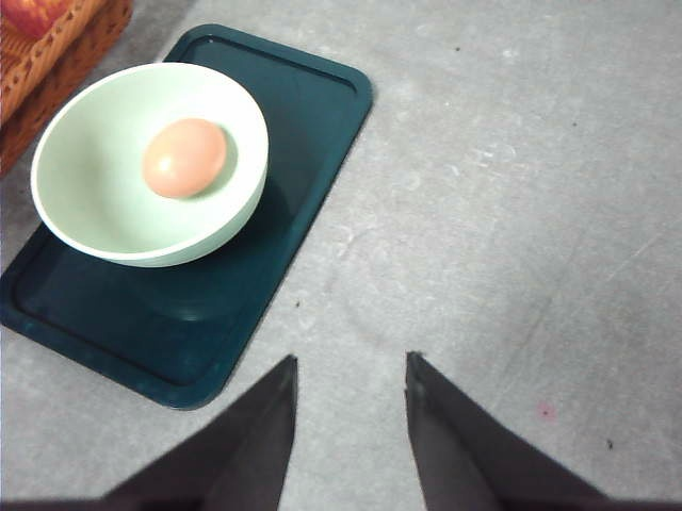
Q: Where in the image do you see the tan egg, and how far from the camera (in centimeters)?
A: (x=184, y=157), 30.2cm
Q: Does this frame include the tray? Yes or no?
A: yes
